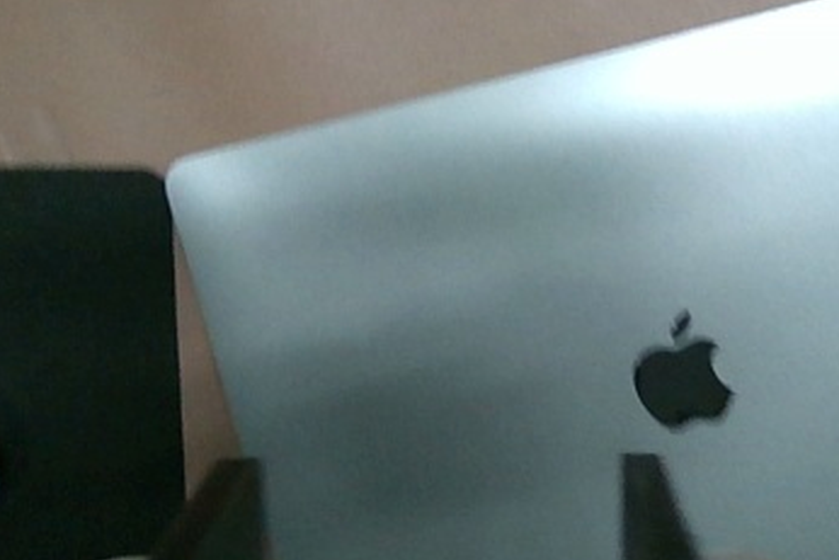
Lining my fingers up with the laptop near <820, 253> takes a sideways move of 113 millimetres right.
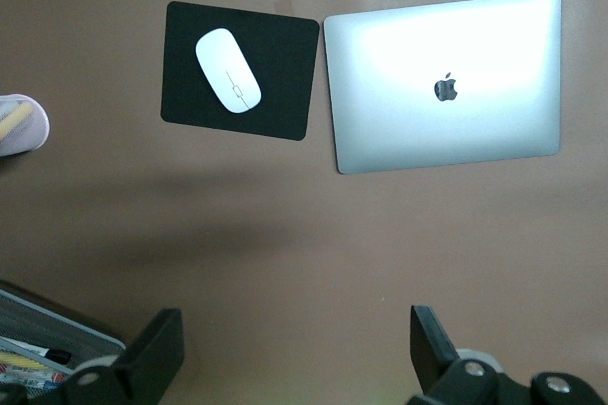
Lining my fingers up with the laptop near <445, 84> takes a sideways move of 172 millimetres right.
